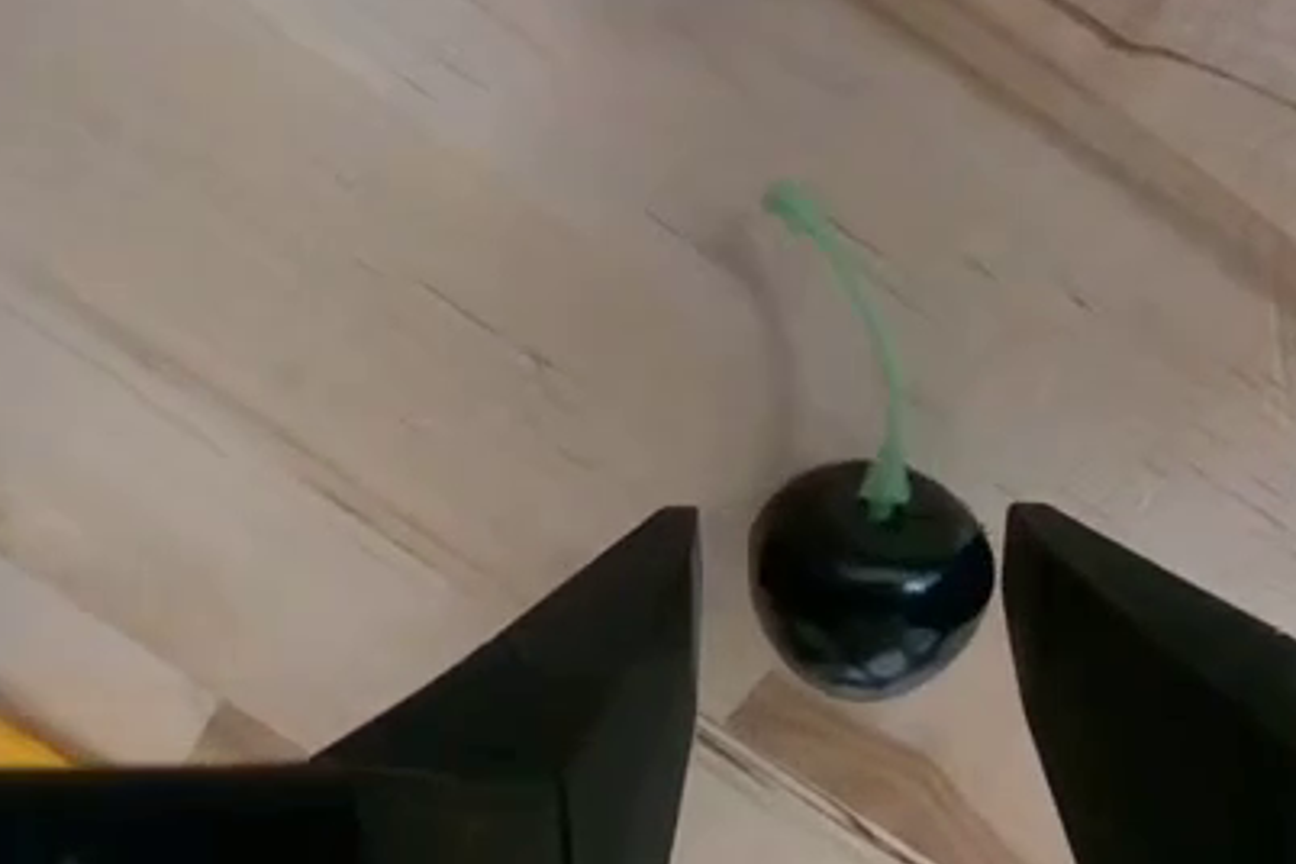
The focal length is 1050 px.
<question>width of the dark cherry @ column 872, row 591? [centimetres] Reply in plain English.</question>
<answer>For the dark cherry @ column 872, row 591, the width is 2.4 cm.</answer>
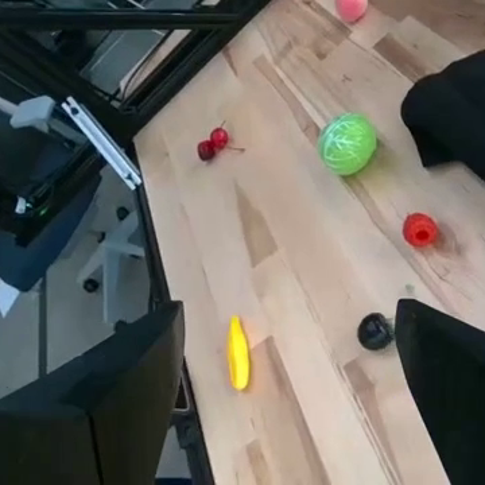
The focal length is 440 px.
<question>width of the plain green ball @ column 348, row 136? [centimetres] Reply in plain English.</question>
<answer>For the plain green ball @ column 348, row 136, the width is 4.8 cm.</answer>
